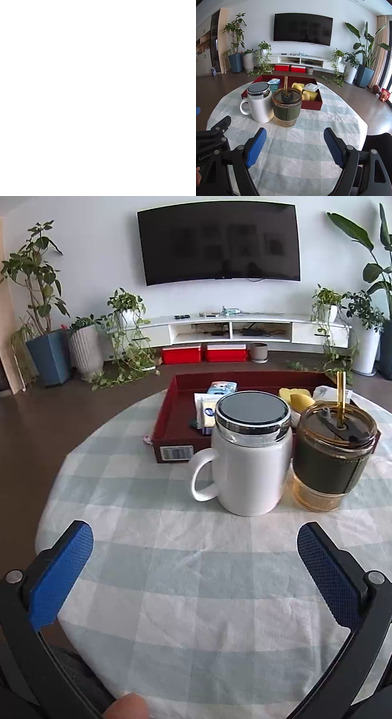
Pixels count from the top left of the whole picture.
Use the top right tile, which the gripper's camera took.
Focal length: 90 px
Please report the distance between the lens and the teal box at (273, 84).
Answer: That's 18.8 inches.
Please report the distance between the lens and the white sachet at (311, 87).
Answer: That's 17.7 inches.
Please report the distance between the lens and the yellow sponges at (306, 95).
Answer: That's 15.5 inches.
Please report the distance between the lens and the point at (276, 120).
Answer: That's 12.3 inches.
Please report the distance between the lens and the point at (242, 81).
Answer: That's 66.2 inches.
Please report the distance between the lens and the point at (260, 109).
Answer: That's 10.4 inches.
